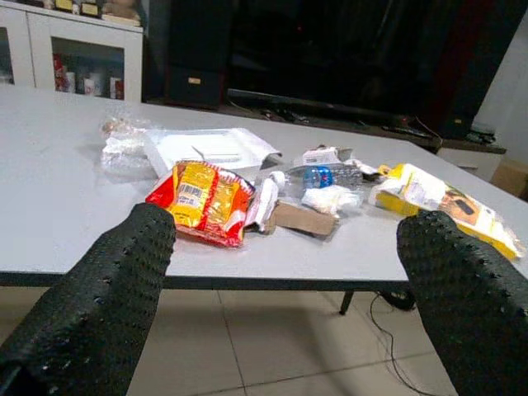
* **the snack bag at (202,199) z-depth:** 14.5 in
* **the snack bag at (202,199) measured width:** 4.2 in
